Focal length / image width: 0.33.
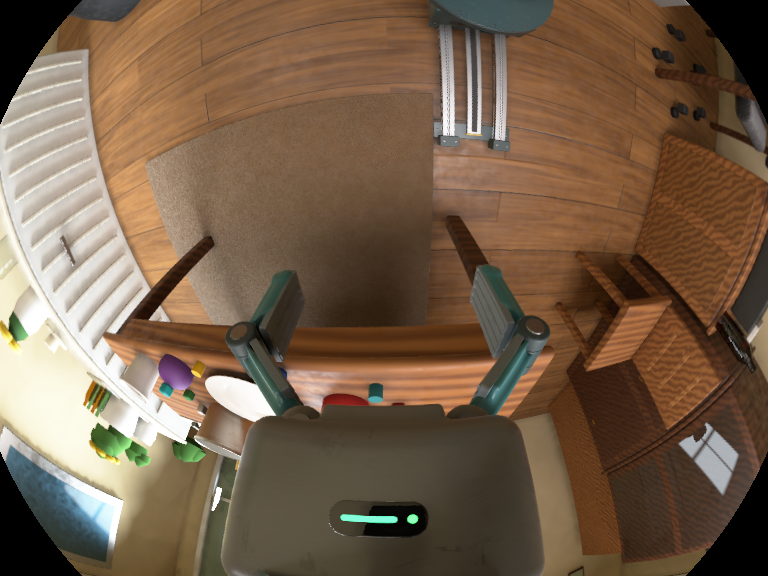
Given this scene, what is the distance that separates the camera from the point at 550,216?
958 millimetres

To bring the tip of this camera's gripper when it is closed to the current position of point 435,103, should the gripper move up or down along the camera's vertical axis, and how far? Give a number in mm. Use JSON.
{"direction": "up", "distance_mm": 657}

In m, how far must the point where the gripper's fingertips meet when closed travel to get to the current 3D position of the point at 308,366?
0.337

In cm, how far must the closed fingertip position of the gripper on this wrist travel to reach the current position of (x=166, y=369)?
59.9

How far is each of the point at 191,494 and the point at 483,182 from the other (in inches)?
156.84

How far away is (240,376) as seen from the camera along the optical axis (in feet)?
1.474

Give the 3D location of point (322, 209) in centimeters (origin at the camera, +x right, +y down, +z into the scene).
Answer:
(-25.1, -32.0, 97.2)

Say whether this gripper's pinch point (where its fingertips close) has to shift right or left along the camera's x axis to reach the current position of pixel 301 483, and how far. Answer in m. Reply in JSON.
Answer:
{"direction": "left", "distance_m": 0.019}

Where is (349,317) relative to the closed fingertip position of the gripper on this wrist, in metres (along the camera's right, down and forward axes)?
(-0.188, 0.161, 1.206)

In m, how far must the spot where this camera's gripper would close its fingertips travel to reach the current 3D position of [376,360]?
0.305

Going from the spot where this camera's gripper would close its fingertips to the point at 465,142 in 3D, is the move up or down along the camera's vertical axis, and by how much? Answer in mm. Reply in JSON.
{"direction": "up", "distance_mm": 545}

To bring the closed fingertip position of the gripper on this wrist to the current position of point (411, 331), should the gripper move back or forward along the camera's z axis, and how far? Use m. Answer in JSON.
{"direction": "forward", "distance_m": 0.366}

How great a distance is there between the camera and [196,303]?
4.407ft

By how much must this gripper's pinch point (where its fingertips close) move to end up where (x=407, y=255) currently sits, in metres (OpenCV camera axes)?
(0.102, -0.142, 0.965)

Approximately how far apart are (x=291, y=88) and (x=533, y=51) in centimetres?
93.4

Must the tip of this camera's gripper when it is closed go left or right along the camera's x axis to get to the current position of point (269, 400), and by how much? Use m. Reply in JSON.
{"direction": "left", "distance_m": 0.042}

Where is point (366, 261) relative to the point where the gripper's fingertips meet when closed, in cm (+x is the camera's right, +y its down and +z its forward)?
(-8.0, -11.7, 98.8)

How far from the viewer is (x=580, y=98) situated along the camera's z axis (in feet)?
1.971

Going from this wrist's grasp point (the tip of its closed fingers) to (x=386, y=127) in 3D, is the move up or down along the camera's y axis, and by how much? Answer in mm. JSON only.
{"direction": "up", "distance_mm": 570}

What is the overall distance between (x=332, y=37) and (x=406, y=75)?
0.310 metres
